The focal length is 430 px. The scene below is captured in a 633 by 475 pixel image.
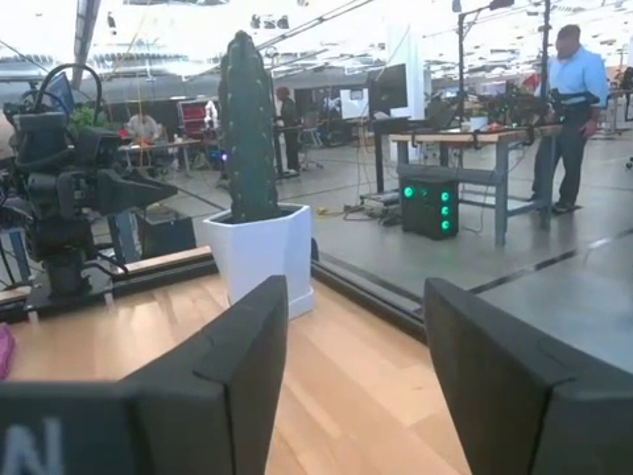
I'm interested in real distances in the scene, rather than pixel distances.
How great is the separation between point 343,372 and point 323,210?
4.311 m

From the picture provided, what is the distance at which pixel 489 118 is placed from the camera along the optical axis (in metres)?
3.310

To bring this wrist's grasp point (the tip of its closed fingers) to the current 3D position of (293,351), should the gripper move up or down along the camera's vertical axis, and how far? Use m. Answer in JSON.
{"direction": "down", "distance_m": 0.116}

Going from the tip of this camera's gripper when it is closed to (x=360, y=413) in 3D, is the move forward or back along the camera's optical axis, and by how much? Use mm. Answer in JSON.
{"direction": "forward", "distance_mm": 277}

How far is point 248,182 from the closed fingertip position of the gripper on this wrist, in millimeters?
469

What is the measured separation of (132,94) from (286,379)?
4867mm

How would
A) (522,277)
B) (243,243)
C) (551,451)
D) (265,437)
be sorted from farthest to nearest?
(522,277) → (243,243) → (265,437) → (551,451)

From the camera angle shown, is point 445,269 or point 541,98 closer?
point 445,269

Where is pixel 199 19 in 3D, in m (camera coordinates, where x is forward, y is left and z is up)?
(4.502, 1.242, 2.322)

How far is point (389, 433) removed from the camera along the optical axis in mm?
357

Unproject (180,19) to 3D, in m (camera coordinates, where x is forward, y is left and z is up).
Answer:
(4.453, 1.439, 2.299)

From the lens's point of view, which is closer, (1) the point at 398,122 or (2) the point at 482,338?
(2) the point at 482,338

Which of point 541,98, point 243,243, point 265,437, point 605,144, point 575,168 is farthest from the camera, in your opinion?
point 605,144

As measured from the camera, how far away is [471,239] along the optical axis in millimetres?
3513

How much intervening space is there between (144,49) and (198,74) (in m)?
0.591

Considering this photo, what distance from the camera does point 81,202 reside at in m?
0.555

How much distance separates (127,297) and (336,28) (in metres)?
4.653

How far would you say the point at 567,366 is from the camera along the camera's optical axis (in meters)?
0.063

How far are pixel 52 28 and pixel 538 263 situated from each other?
15.762 ft

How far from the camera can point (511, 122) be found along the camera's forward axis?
3298 millimetres

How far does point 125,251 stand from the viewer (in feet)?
7.713

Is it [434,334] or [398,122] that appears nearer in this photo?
[434,334]

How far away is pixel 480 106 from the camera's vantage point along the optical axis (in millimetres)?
3336

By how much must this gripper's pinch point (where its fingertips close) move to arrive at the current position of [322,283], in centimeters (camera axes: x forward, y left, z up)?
(59.0, 0.0, -5.6)

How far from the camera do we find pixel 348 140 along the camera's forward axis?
511.9 centimetres

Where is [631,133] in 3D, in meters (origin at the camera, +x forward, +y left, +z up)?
(5.196, -3.861, 1.268)

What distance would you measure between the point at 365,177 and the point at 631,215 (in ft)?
8.406
